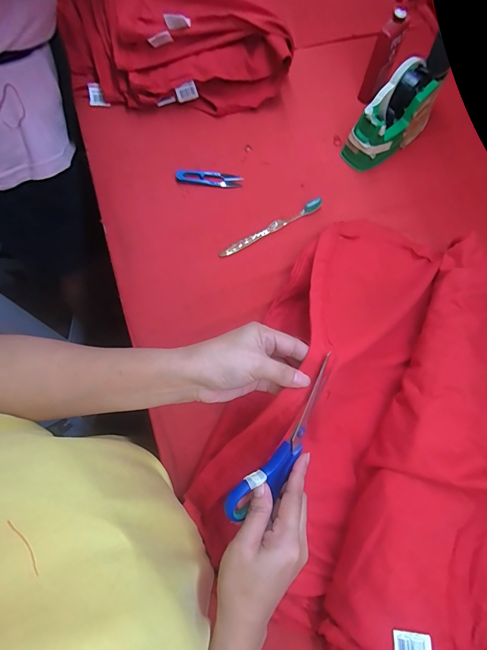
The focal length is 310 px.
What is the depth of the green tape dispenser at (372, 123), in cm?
48.0
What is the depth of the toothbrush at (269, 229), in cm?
47.4
